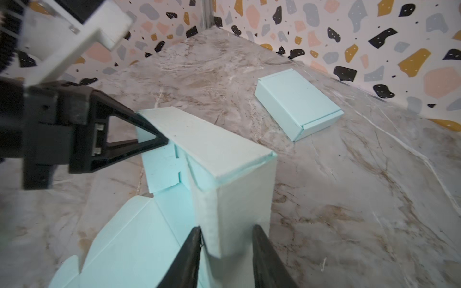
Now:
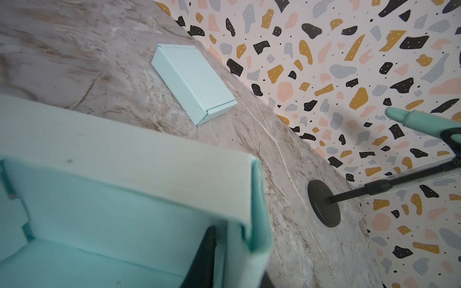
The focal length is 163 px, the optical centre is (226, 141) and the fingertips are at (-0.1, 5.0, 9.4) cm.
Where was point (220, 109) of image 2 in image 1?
[319, 123]
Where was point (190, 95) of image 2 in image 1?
[286, 114]
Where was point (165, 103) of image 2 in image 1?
[264, 124]
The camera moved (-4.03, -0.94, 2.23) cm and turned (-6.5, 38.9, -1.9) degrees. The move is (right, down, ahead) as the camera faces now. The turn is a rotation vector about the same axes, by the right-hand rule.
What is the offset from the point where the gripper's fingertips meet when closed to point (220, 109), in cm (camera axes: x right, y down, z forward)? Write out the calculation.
Match in image 1: (319, 123)
Lens distortion: small
With the camera's turn undone = (319, 123) rotated by (6.5, -38.9, 1.9) degrees = (201, 108)
Disparity in x = 201 - 220 = -19 px
Pixels from centre = 201 - 226 = -25 px
Depth = (focal length × move right - pixels from centre × move ahead) / disparity = (163 × (-4.03) - (-25) × 2.23) / (-19) = (-656.89 - (-55.75)) / (-19) = -601.14 / (-19) = 31.6 cm
Right of the camera ≈ -1.2 cm
Down from the camera ≈ -5.9 cm
From the fingertips = (right, down, depth) - fingertips = (-1.2, -5.9, 31.6) - (-0.1, 5.0, 9.4) = (-1.1, -10.9, 22.2) cm
Between the fingers? no
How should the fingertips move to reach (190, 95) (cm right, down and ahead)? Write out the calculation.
Match in image 1: (286, 114)
Lens distortion: small
With the camera's turn undone = (286, 114) rotated by (6.5, -38.9, 1.9) degrees = (172, 94)
Disparity in x = 172 - 190 = -18 px
Pixels from centre = 172 - 226 = -54 px
Depth = (focal length × move right - pixels from centre × move ahead) / disparity = (163 × (-4.03) - (-54) × 2.23) / (-18) = (-656.89 - (-120.42)) / (-18) = -536.47 / (-18) = 29.8 cm
Right of the camera ≈ -6.6 cm
Down from the camera ≈ -8.0 cm
From the fingertips = (right, down, depth) - fingertips = (-6.6, -8.0, 29.8) - (-0.1, 5.0, 9.4) = (-6.5, -13.0, 20.4) cm
Between the fingers? no
